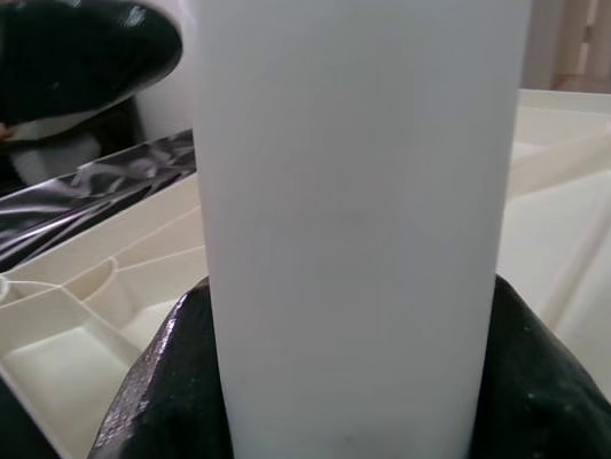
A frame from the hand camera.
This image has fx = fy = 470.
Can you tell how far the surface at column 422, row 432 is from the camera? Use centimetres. Close to 5.7 centimetres.
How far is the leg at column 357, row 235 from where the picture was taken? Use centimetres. About 5.2 centimetres from the camera.
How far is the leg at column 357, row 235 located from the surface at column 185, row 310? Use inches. Around 1.2 inches, point to point.
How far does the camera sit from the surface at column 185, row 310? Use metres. I'd say 0.068 metres.
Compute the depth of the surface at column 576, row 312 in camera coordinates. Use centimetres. 17.6 centimetres, roughly.
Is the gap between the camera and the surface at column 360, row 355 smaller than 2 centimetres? no
